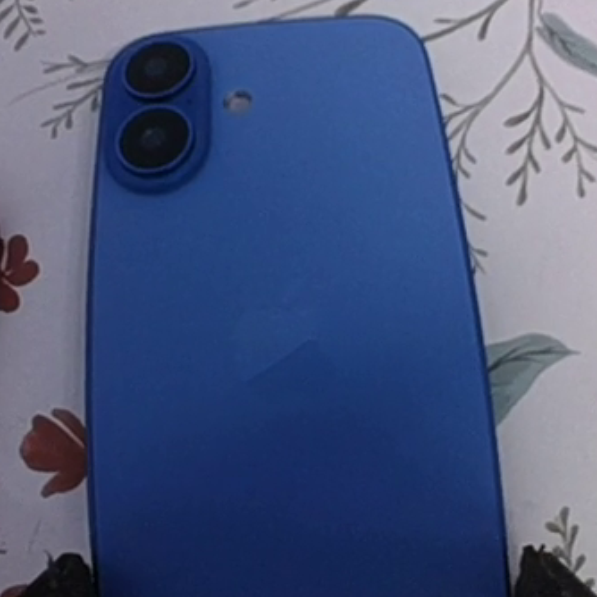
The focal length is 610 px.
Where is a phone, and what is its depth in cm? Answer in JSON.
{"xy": [299, 504], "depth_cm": 9.7}
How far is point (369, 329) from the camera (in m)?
0.11
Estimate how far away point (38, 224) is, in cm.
12.1
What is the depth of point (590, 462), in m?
0.10
